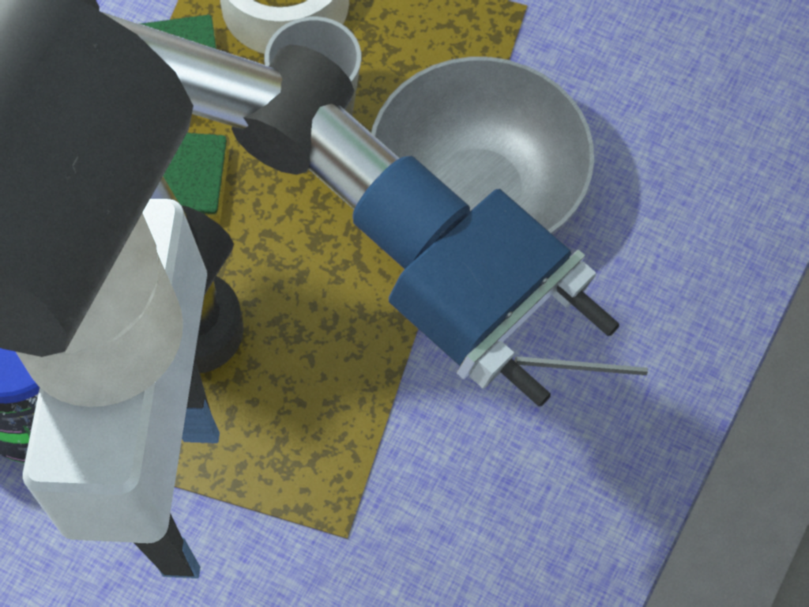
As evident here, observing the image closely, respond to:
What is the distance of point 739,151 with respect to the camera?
1.354m

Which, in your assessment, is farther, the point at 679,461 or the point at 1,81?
the point at 679,461

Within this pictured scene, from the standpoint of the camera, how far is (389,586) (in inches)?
47.57

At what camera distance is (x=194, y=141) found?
52.10 inches

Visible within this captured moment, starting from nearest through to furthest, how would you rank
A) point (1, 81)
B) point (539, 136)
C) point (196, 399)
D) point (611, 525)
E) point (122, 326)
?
point (1, 81), point (122, 326), point (196, 399), point (611, 525), point (539, 136)

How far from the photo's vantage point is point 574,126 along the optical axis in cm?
131.1

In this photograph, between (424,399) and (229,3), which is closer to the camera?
(424,399)

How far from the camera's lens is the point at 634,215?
1.330 m

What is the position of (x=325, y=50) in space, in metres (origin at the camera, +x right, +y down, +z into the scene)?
(-0.058, -0.185, 1.311)

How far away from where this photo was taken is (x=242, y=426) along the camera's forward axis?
1.255m

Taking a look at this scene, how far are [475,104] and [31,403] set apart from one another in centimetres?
41.2

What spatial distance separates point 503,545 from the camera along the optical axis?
1221mm

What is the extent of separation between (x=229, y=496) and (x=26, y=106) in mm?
699

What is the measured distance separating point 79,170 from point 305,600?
683 mm

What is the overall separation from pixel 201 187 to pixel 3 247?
0.762 meters

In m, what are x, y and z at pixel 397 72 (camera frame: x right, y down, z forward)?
(-0.005, -0.179, 1.380)

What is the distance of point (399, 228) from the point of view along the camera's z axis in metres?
1.013

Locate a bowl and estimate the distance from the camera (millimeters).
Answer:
(494, 134), 1350 millimeters
